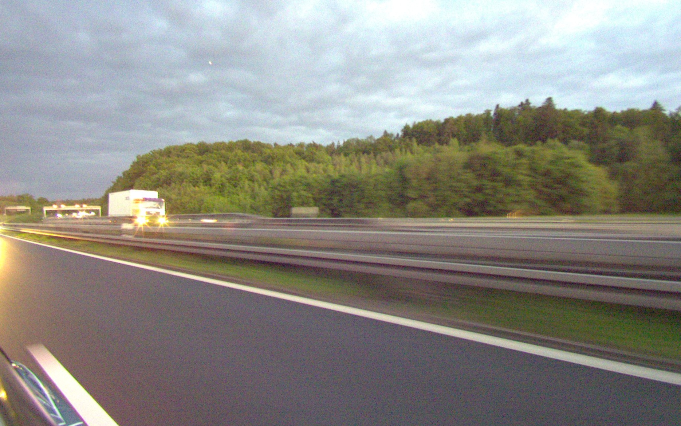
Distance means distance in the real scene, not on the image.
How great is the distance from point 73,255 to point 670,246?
19.6 metres

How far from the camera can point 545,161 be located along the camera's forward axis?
72.5m

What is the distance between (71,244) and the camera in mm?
20071

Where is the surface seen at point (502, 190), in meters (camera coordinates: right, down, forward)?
(31.74, -4.22, 71.86)

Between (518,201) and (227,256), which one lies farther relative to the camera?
(518,201)

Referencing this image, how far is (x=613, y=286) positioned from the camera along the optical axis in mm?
4356

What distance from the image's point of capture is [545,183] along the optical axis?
72.5 m

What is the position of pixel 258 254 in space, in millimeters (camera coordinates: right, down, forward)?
(-1984, 978, 8767)

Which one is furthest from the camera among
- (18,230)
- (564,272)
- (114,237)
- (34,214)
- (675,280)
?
(34,214)

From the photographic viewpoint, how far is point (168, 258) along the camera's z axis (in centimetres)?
1187

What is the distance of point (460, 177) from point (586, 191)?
73.6 ft

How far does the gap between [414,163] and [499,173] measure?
16.4 m

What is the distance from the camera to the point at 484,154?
3105 inches

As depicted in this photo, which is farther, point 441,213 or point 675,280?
point 441,213

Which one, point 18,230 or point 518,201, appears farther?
point 518,201

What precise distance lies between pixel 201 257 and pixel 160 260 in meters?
1.81

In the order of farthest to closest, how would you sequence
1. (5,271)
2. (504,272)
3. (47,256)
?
1. (47,256)
2. (5,271)
3. (504,272)

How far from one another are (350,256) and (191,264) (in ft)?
19.7

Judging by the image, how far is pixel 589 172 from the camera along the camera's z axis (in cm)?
6990

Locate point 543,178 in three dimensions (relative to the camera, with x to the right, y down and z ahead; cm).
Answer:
(4356, -729, 7860)

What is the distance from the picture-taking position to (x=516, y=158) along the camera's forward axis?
7558cm

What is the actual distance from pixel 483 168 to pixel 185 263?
237 ft

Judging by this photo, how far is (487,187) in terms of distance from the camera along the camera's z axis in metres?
70.6
